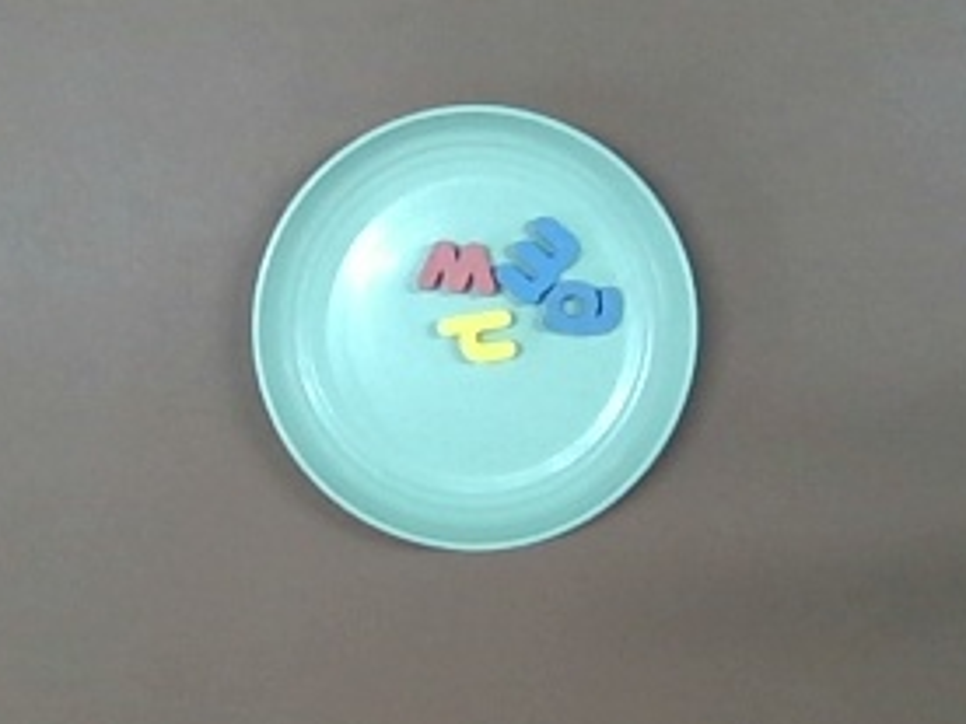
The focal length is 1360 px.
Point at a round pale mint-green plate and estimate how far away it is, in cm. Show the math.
Pixel: (456, 452)
Edge pixels: (253, 327), (694, 327)
Apparent size = 694 − 253 = 441 px
Physical size ≈ 19.9 cm
Distance = focal length × physical size ÷ apparent size = 1360 × 19.9 ÷ 441 = 61.4 cm
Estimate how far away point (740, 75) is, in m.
0.617
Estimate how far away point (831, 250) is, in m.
0.622
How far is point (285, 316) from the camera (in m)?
0.621
